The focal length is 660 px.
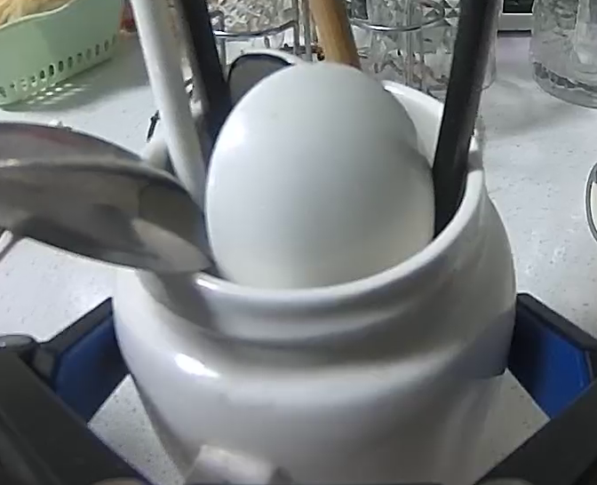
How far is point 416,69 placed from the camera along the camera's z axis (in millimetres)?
290

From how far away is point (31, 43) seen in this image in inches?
12.23

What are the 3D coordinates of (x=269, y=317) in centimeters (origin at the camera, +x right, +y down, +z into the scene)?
(-0.4, 1.0, 8.8)

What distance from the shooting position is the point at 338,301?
0.283ft

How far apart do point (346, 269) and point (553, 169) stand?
216 millimetres

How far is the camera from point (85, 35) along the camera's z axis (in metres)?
0.33

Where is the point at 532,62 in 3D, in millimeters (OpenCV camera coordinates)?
(122, -92, 316)

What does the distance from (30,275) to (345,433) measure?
0.19m

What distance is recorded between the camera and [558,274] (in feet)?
0.76

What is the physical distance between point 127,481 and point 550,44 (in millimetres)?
298

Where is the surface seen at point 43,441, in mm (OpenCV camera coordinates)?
(-28, 23, 67)

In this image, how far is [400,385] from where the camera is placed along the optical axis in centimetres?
9.1

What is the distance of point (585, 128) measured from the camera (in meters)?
0.29

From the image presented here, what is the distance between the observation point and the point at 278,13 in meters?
0.29

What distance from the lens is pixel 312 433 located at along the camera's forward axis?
0.303 feet
